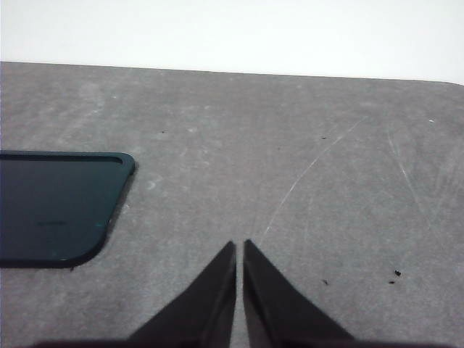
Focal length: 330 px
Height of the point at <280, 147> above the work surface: 0.000 m
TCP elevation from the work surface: 0.115 m
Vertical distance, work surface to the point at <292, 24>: 0.099 m
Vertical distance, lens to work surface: 0.208 m
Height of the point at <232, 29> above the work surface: 0.084 m
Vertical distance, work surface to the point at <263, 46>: 0.057 m
